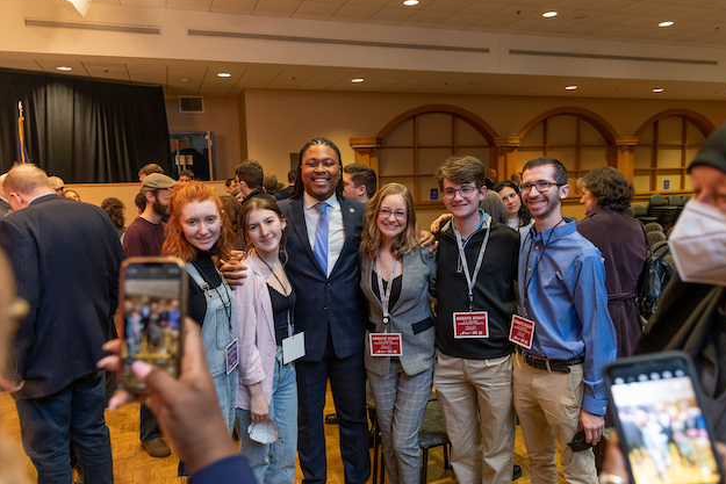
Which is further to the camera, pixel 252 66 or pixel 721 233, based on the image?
pixel 252 66

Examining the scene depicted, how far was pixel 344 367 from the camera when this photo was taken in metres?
2.38

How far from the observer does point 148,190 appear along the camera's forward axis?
3305 millimetres

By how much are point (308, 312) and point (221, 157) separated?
24.3 feet

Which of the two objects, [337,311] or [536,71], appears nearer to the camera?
[337,311]

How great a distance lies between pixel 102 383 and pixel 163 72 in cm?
557

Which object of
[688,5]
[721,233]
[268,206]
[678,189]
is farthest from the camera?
[678,189]

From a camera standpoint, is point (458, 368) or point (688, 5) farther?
point (688, 5)

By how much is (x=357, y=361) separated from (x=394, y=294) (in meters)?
0.42

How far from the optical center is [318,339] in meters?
2.33

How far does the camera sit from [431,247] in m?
2.32

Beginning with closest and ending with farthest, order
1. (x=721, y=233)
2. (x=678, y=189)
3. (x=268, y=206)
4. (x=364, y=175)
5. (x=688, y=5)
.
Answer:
(x=721, y=233)
(x=268, y=206)
(x=364, y=175)
(x=688, y=5)
(x=678, y=189)

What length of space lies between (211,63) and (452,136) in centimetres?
498

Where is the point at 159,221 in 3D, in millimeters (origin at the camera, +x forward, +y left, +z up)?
(3357, 1391, 142)

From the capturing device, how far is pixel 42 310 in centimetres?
215

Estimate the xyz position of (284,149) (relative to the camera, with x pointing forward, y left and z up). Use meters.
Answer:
(8.56, 1.38, 1.62)

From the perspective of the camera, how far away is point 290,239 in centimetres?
241

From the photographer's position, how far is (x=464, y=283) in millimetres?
2196

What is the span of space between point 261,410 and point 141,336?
4.74ft

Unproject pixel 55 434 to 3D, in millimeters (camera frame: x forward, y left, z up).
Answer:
(2163, 1361, -853)

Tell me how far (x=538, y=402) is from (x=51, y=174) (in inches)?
277

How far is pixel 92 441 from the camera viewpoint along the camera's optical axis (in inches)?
91.9

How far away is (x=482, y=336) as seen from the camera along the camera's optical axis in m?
2.14
